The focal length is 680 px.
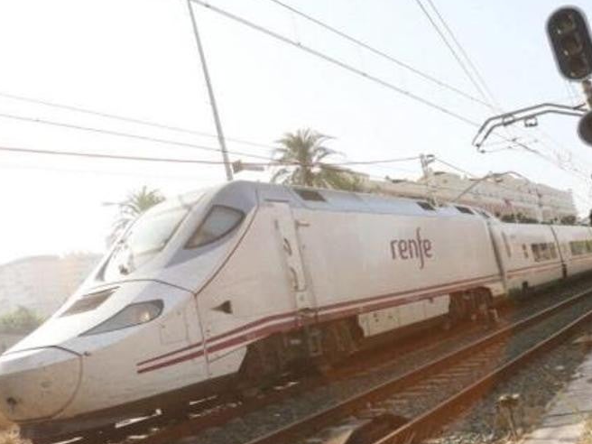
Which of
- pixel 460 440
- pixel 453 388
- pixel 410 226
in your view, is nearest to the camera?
pixel 460 440

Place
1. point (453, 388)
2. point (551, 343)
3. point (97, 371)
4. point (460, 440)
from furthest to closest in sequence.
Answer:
1. point (551, 343)
2. point (453, 388)
3. point (97, 371)
4. point (460, 440)

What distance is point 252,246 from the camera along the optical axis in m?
9.32

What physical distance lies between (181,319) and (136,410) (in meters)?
1.08

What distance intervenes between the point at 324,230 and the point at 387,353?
3.78m

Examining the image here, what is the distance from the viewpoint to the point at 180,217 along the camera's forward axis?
30.3ft

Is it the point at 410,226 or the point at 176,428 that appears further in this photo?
the point at 410,226

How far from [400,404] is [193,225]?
3.48 metres

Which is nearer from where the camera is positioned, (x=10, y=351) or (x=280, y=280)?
(x=10, y=351)

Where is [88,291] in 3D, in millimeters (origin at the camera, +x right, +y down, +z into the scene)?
(-2535, 861, 8756)

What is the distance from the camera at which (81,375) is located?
7198 mm

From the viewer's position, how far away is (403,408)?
7.93 metres

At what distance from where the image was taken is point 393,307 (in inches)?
494

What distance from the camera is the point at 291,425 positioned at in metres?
7.16

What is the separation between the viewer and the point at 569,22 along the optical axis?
19.5ft

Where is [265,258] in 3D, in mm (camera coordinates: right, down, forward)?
(-402, 504, 9517)

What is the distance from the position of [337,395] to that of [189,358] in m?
2.34

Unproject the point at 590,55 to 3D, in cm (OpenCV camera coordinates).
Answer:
(264, -149, 580)

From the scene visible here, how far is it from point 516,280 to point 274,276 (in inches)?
495

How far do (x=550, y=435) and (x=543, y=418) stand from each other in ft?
2.41

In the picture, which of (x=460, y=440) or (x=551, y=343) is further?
(x=551, y=343)

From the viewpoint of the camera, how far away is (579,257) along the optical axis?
30.3m

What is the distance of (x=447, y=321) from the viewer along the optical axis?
1593 centimetres
